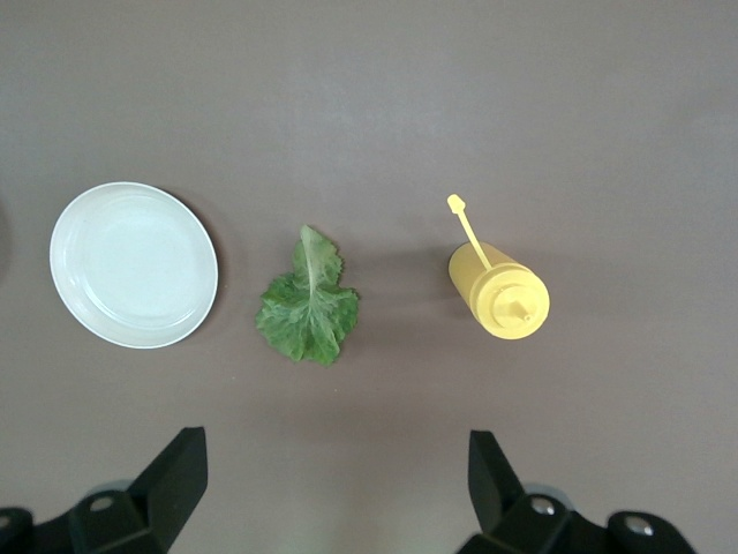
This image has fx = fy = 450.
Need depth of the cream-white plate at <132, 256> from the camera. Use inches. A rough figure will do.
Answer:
21
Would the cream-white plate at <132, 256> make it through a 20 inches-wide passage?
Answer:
Yes
